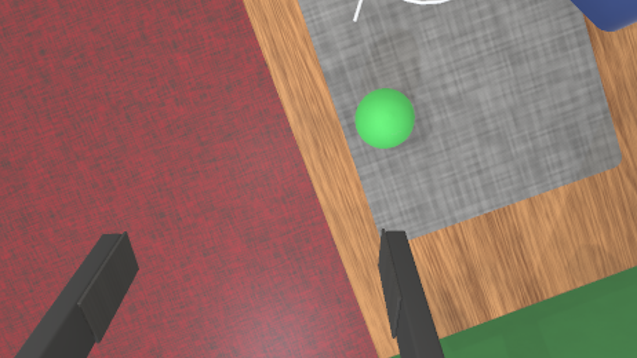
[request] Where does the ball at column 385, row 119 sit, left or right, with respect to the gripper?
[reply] Right.
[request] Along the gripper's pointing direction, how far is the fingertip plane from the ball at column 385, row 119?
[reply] About 18.1 centimeters.
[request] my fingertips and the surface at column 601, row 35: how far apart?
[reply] About 38.3 centimeters.
